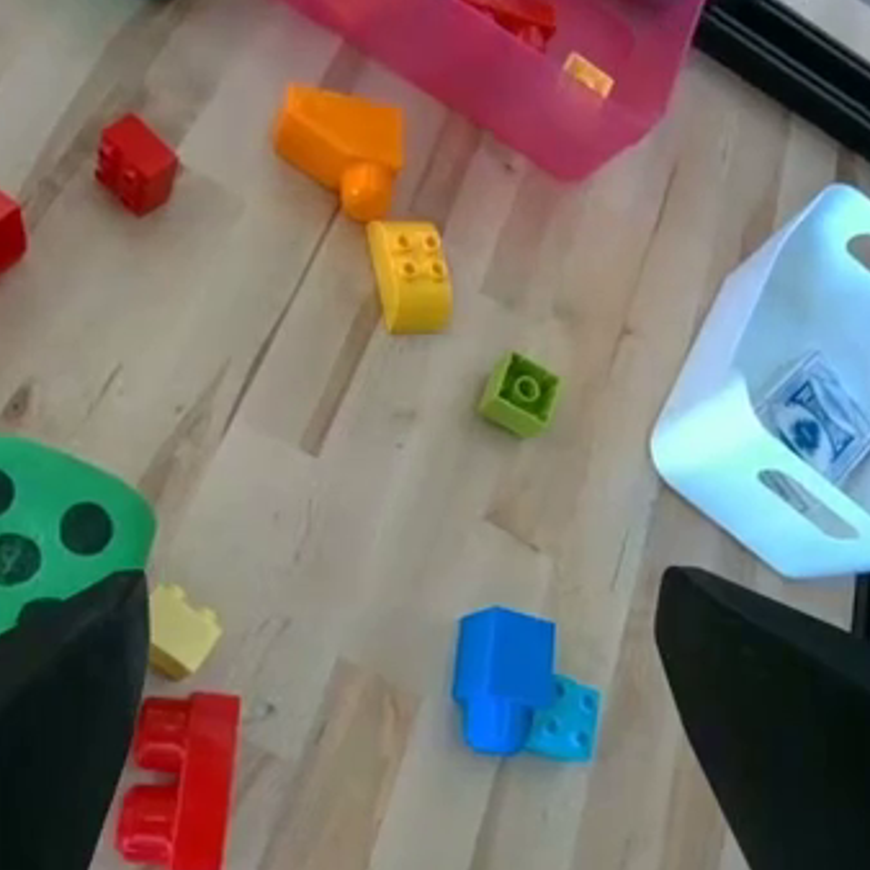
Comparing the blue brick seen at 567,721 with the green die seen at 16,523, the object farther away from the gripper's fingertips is the blue brick.
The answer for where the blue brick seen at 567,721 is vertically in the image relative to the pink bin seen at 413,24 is down.
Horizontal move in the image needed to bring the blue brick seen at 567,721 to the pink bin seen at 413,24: left.
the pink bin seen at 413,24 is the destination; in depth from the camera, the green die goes farther
